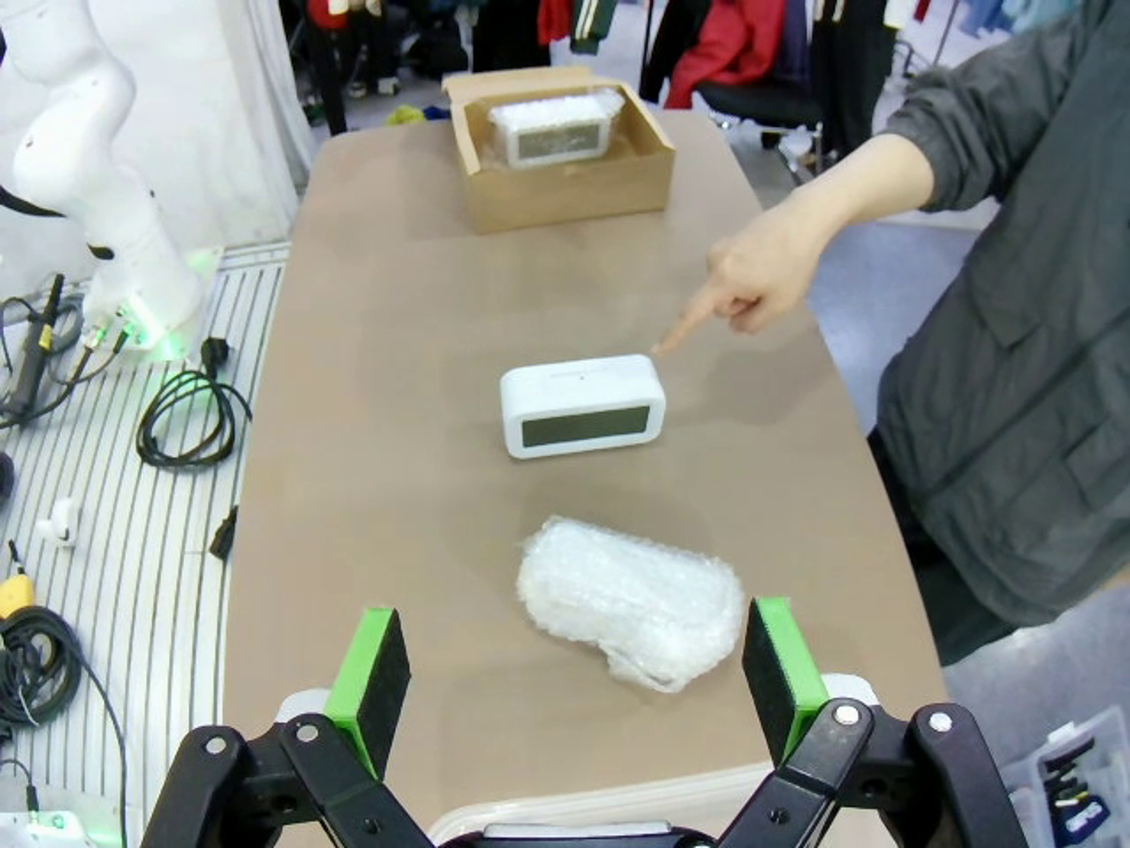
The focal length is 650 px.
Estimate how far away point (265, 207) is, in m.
1.843
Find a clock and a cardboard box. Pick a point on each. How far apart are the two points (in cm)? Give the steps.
Clock: at (587, 405), depth ≈ 51.7 cm
Cardboard box: at (629, 181), depth ≈ 71.3 cm
Gap in the image plane ≈ 28.0 cm
Depth gap = 71.3 − 51.7 = 19.6 cm
Distance = √(gap in the image plane² + depth gap²) = √(28.0² + 19.6²) = 34.2 cm
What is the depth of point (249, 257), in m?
0.916
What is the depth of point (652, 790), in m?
0.334
